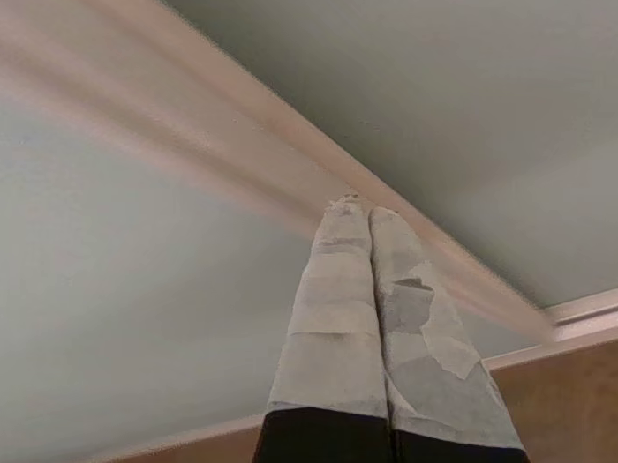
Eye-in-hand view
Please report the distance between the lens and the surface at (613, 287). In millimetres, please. 644 mm
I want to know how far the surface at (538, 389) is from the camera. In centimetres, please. 73.3 cm
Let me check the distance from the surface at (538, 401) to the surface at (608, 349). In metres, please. 0.110 m
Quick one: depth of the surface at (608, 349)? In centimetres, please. 70.5 cm
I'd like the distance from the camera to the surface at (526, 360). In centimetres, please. 74.7 cm
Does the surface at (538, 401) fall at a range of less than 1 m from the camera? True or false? true
